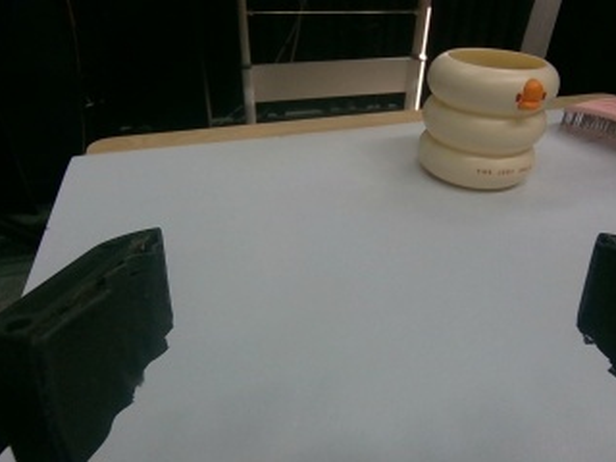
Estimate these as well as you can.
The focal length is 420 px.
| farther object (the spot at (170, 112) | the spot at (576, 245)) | spot at (170, 112) |
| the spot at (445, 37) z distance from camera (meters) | 1.843 |
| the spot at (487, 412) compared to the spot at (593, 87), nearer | spot at (487, 412) |
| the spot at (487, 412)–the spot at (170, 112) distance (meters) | 1.781 |
